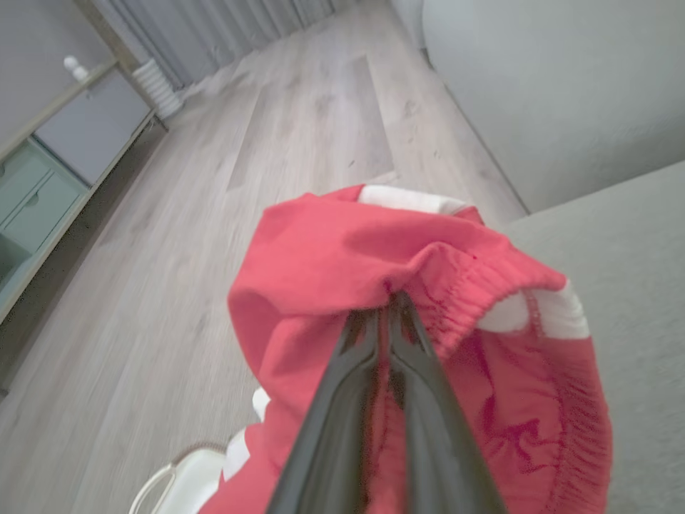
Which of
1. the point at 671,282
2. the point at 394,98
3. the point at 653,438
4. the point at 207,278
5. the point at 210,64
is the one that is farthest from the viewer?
the point at 210,64

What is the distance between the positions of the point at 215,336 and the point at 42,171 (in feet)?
4.215

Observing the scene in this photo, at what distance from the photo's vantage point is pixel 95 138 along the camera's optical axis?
1.936m

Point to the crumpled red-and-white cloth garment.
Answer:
[325, 263]

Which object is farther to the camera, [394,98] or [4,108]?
[4,108]

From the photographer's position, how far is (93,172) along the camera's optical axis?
1.849 meters

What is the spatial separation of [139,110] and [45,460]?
6.747 feet

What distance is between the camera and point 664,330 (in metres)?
0.211

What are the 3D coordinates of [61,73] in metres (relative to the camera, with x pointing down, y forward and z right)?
(-1.124, 2.287, -1.712)

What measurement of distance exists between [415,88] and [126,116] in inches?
68.70

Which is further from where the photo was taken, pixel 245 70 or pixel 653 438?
pixel 245 70

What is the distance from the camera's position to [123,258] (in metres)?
1.560

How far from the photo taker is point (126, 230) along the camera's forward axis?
1.742 meters

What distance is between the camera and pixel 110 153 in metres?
1.998

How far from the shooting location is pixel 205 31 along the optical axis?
9.968ft

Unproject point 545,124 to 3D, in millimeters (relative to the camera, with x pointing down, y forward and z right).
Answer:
(-202, 504, 308)

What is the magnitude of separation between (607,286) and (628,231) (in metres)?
0.064

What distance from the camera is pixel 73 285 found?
62.57 inches
